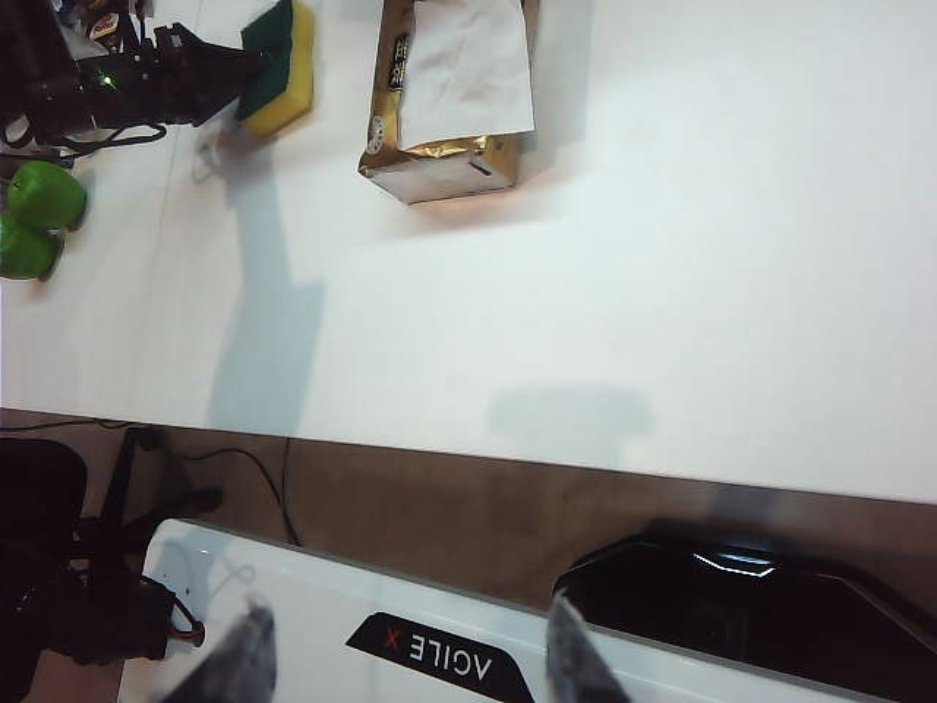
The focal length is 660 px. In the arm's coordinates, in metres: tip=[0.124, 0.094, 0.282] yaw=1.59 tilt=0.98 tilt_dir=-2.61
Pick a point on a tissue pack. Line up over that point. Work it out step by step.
Tissue pack: pixel (457, 167)
Where the gripper would land: (809, 563)
Error right in the image ~ -0.170 m
Error up in the image ~ 0.230 m
Image right, in the arm's axes = (cos(yaw), sin(yaw)) = (cos(1.59), sin(1.59)) = (-0.019, 1.000)
Image up, in the arm's axes = (-sin(yaw), cos(yaw)) = (-1.000, -0.019)
Move = error right * image right + error up * image up = -0.170 * (-0.019, 1.000) + 0.230 * (-1.000, -0.019) = (-0.227, -0.174) m
New position = tip + move = (0.124, 0.094) + (-0.227, -0.174) = (-0.103, -0.080) m
Distance to move = sqrt((-0.227)**2 + (-0.174)**2) = 0.286 m
Lined up before the move (within 0.02 m)? 0.286 >= 0.02, so no
